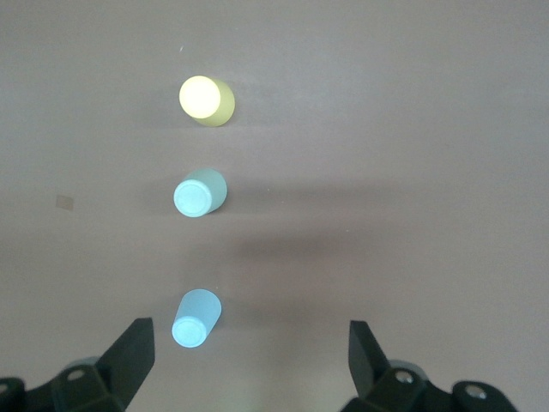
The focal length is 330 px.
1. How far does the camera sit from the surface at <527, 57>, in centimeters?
51.6 centimeters.
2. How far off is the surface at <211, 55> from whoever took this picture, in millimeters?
520 millimeters.
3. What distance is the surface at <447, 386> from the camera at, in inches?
25.3 inches.
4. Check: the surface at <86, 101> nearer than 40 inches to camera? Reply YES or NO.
YES.
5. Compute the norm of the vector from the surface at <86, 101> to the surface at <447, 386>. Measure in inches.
32.9 inches.
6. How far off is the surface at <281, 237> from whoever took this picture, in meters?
0.581 meters.
